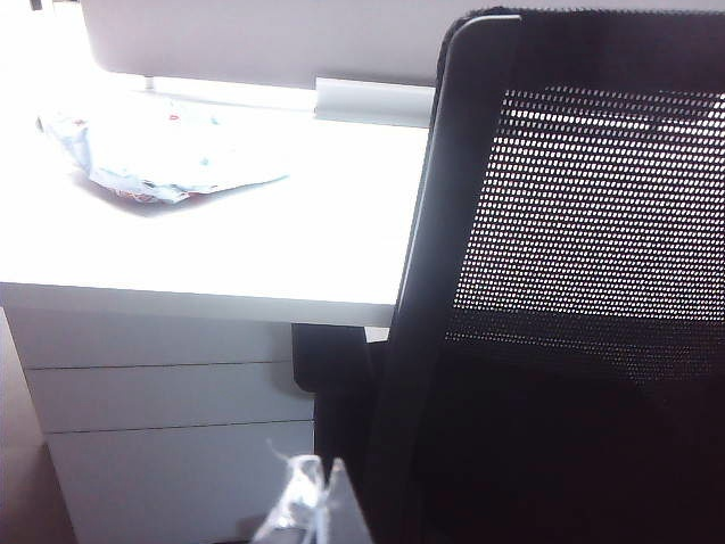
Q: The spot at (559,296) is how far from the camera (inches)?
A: 14.3 inches
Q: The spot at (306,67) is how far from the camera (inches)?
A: 41.0 inches
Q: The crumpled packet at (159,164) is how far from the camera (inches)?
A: 22.9 inches
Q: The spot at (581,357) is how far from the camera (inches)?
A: 15.7 inches
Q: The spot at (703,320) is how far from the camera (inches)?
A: 15.1 inches
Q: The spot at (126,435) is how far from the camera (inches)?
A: 34.8 inches
